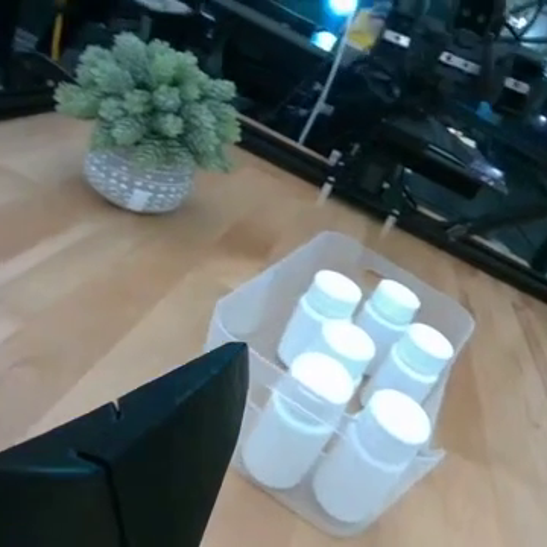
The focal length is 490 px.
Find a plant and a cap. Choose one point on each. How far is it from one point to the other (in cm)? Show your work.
Plant: at (155, 104), depth ≈ 38.6 cm
Cap: at (395, 303), depth ≈ 38.0 cm
Gap across the image ≈ 24.5 cm
Depth gap = 38.6 - 38.0 = 0.6 cm
Total distance = sqrt(gap across the image^2 + depth gap^2) = sqrt(24.5^2 + 0.6^2) = 24.5 cm
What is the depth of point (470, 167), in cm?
107.9
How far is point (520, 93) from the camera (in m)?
0.558
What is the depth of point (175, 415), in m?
0.075
